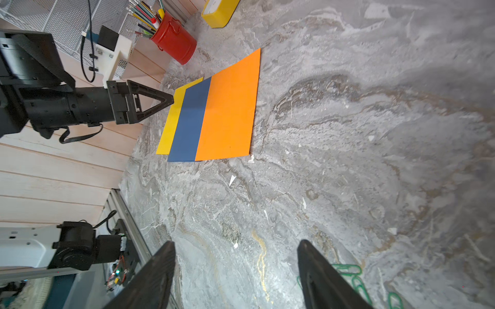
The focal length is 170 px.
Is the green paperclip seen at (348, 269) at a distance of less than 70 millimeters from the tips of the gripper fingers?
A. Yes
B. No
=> B. No
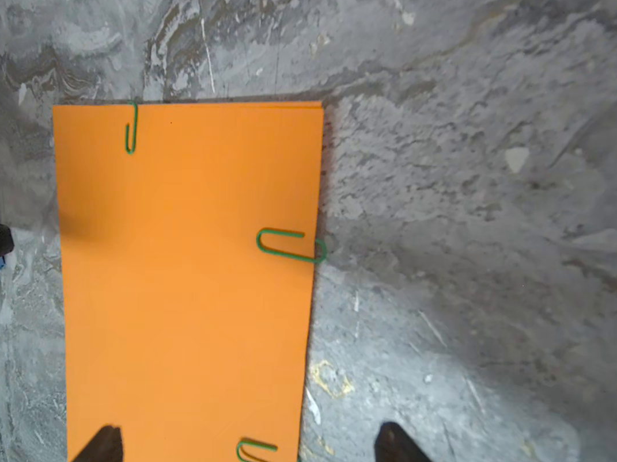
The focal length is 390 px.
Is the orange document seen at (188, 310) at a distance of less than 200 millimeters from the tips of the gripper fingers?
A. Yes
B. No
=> A. Yes
